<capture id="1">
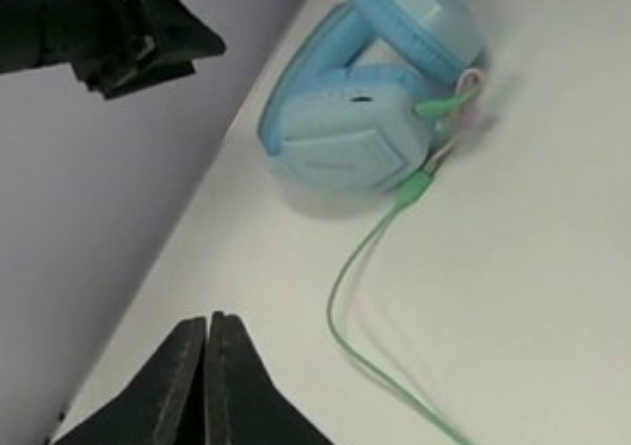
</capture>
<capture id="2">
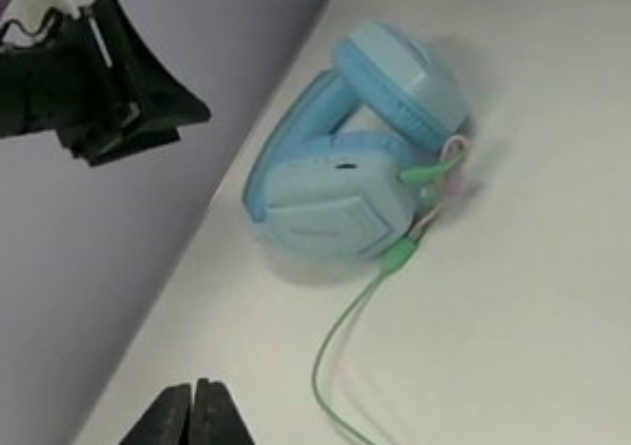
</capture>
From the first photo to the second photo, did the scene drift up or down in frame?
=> Down.
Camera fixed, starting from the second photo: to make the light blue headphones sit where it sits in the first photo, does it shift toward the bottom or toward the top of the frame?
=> Toward the top.
